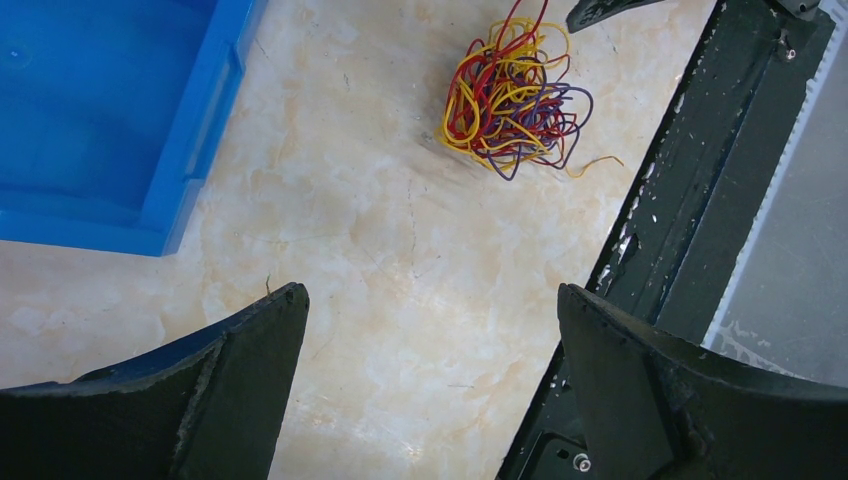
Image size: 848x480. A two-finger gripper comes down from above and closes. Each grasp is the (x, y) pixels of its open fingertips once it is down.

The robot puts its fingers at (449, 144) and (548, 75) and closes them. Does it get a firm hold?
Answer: No

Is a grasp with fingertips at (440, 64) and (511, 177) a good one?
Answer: Yes

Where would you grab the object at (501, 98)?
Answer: [[471, 46], [527, 168]]

